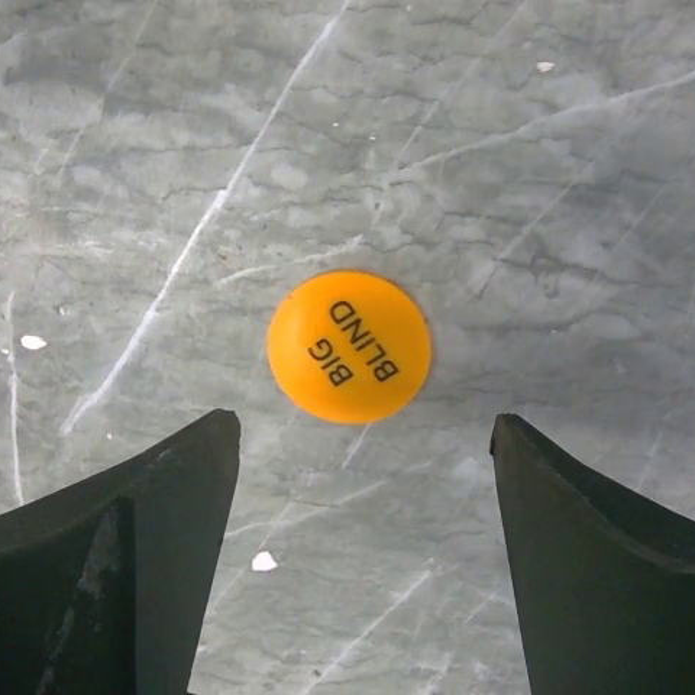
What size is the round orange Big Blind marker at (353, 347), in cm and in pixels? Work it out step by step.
True span ~ 4.9 cm
Edge pixels: (268, 347), (430, 347)
Span in pixels = 430 - 268 = 162 px
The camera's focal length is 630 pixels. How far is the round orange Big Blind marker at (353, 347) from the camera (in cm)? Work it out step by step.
Distance = focal length * true span / span in pixels = 630 * 4.9 / 162 = 19.1 cm
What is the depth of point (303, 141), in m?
0.172
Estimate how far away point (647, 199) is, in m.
0.173
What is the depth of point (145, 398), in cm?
20.2
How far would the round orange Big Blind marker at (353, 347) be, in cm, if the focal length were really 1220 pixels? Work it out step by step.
Distance = focal length * true span / span in pixels = 1220 * 4.9 / 162 = 36.9 cm
